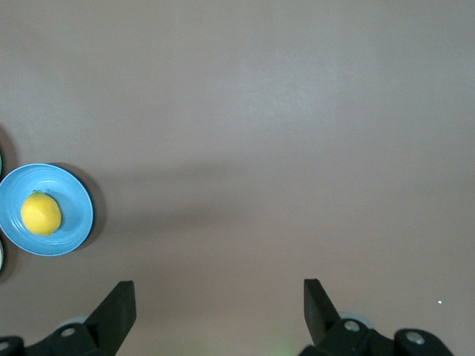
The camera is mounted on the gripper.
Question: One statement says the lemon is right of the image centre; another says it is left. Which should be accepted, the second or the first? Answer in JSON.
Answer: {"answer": "the second"}

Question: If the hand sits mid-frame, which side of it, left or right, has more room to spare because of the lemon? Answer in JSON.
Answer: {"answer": "right"}

